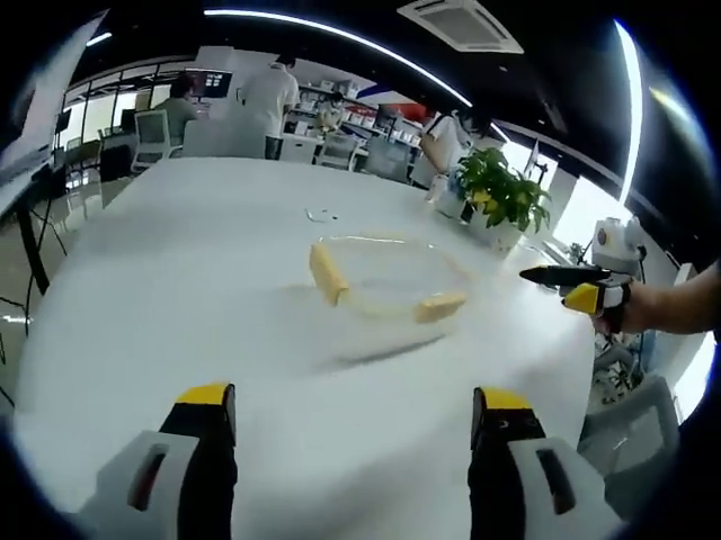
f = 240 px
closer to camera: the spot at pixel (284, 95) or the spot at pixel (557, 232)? The spot at pixel (284, 95).
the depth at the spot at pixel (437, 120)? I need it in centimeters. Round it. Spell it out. One hundred twenty-eight centimetres.
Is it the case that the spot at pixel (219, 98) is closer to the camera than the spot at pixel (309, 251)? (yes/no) No.
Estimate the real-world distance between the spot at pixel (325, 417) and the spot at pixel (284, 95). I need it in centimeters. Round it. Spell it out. Two hundred seventy centimetres.
